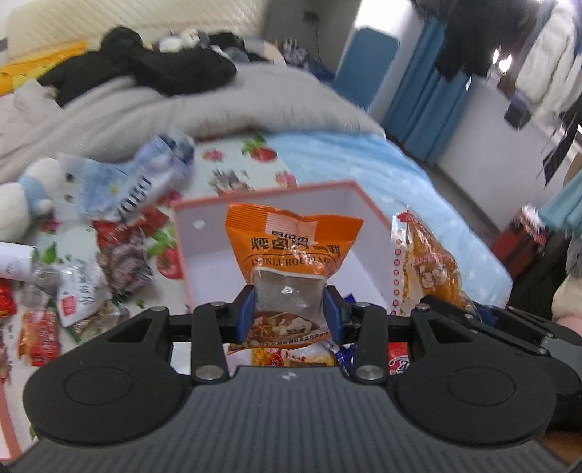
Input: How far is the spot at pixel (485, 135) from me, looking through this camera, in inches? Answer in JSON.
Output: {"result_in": 62.8}
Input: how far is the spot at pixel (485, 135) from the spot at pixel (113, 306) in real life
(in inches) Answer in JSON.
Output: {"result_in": 91.3}
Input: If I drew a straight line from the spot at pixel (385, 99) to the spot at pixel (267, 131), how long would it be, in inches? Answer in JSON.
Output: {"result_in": 71.9}
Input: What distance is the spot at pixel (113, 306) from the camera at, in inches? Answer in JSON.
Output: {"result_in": 12.8}
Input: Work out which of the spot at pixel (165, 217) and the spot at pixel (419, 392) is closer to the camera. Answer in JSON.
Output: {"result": "spot at pixel (419, 392)"}
